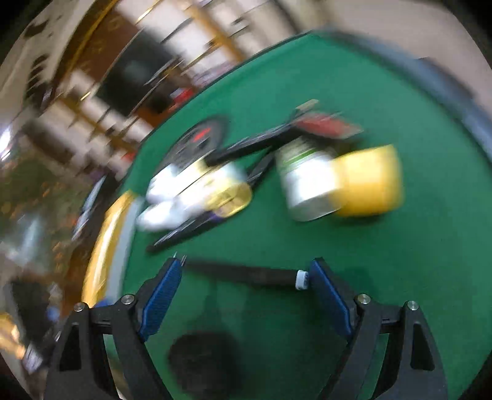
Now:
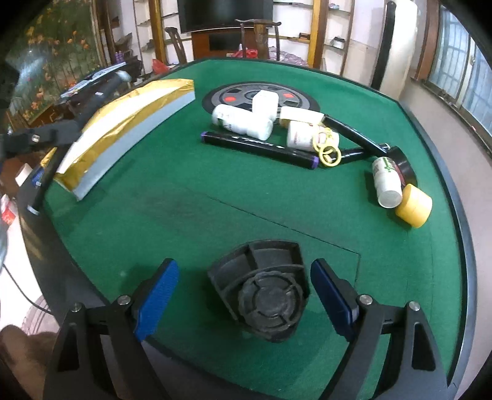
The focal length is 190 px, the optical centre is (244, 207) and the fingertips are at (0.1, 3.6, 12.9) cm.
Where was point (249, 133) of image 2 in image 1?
[168, 227]
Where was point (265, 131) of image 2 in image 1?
[177, 214]
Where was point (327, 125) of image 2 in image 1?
[215, 164]
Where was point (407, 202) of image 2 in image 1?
[349, 187]
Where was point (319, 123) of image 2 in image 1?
[204, 172]
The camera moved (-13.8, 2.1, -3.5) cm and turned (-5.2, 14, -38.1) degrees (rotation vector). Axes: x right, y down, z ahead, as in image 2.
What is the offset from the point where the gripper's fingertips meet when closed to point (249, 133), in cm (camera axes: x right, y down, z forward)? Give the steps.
In image 1: (168, 227)
Lens distortion: small
Corrected for the turn = (168, 227) rotated by (5.2, -14, 38.1) degrees = (120, 137)
Shift in x = 120 - 249 = -129 px
Pixels from centre = 120 - 244 = -124 px
Depth = (focal length * move right - pixels from centre * move ahead) / shift = (190 * (-13.8) - (-124) * (-3.5)) / (-129) = (-2622 - 434) / (-129) = -3056 / (-129) = 23.7 cm
Right of the camera: about 0.6 cm
Down from the camera: about -9.7 cm
From the fingertips = (right, down, depth) - fingertips = (0.6, -9.7, 23.7) - (0.1, 3.6, 12.9) = (0.5, -13.3, 10.8) cm
If I closed now, would that point be between the fingertips? no
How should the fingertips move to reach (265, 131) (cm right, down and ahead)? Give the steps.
In image 1: (177, 214)
Lens distortion: small
Corrected for the turn = (177, 214) rotated by (5.2, -14, 38.1) degrees = (139, 133)
Shift in x = 139 - 265 = -126 px
Pixels from centre = 139 - 244 = -105 px
Depth = (focal length * move right - pixels from centre * move ahead) / shift = (190 * (-13.8) - (-105) * (-3.5)) / (-126) = (-2622 - 367.5) / (-126) = -2989.5 / (-126) = 23.7 cm
Right of the camera: about 2.7 cm
Down from the camera: about -10.1 cm
From the fingertips = (right, down, depth) - fingertips = (2.7, -10.1, 23.7) - (0.1, 3.6, 12.9) = (2.6, -13.7, 10.8) cm
If I closed now, would that point be between the fingertips? no
